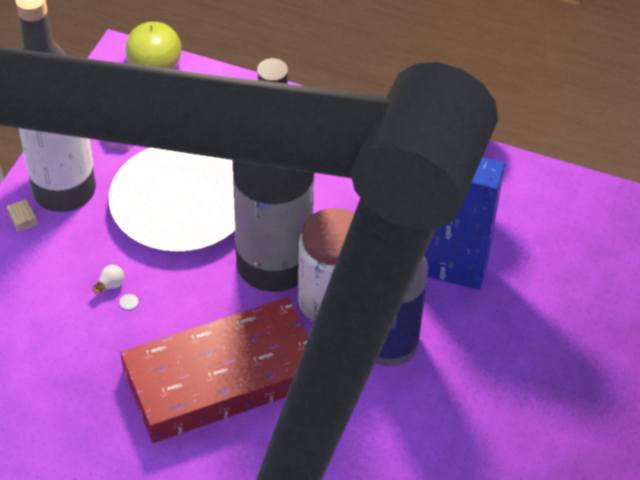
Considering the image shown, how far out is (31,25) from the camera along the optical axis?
60.76 inches

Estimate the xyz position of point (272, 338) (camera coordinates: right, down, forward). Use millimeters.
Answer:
(-51, 106, 1595)

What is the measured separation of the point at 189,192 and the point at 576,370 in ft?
1.644

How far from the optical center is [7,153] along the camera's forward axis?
304.9 centimetres

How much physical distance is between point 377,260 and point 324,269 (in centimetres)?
65.2

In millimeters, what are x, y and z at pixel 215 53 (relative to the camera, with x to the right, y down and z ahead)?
(-229, -409, 3242)

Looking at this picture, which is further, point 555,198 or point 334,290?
point 555,198

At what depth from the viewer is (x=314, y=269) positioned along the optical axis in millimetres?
1572

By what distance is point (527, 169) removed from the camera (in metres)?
1.801

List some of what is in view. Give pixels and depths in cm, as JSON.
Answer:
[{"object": "plate", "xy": [174, 199], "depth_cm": 175.6}, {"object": "box", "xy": [215, 369], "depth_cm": 156.9}]

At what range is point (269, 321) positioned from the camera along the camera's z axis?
1609 mm

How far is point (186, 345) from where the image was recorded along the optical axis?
1587mm

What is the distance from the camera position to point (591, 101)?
3.173 metres

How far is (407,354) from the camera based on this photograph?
1611 mm

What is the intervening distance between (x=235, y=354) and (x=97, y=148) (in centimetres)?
37.5

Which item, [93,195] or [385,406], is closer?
[385,406]

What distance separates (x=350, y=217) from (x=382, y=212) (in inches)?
28.55

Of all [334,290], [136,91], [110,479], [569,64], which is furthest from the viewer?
[569,64]
